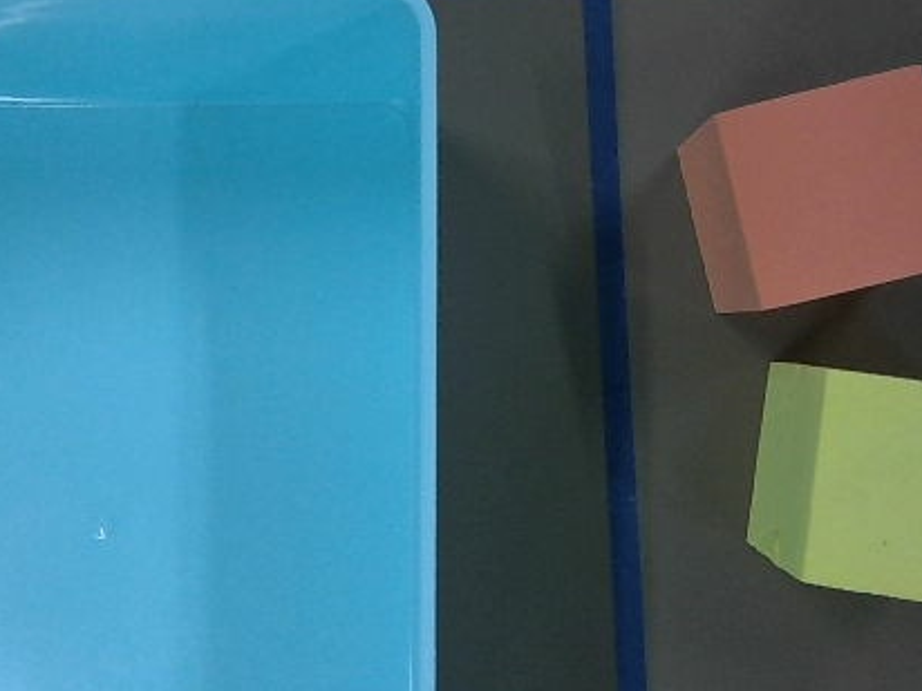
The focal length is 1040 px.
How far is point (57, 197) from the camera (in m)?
0.37
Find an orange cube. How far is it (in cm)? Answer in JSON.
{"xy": [820, 191], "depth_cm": 30.7}
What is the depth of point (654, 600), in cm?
36.3
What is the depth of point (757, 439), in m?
0.36
